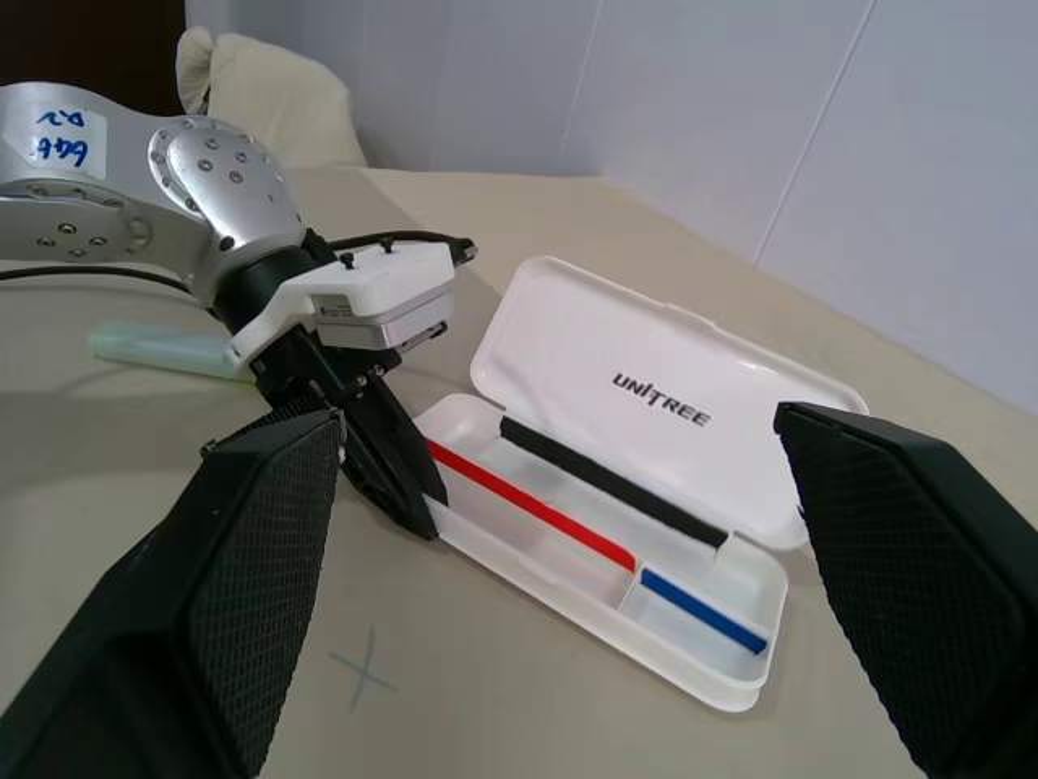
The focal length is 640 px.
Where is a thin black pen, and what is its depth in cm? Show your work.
Pixel: (609, 482)
Endpoints: (502, 424), (721, 542)
Size in pixels = sqrt((721 - 502)**2 + (542 - 424)**2) = 249 px
Actual size ~ 12.8 cm
Distance from the camera = focal length * actual size / size in pixels = 640 * 12.8 / 249 = 32.9 cm
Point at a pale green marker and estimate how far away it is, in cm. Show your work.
Pixel: (153, 344)
Endpoints: (169, 371), (176, 329)
Size in pixels = sqrt((176 - 169)**2 + (371 - 329)**2) = 43 px
Actual size ~ 2.4 cm
Distance from the camera = focal length * actual size / size in pixels = 640 * 2.4 / 43 = 35.7 cm
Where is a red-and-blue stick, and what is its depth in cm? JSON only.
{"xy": [537, 507], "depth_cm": 30.3}
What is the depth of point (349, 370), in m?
0.256
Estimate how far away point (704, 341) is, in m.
0.331
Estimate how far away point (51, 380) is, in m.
0.314
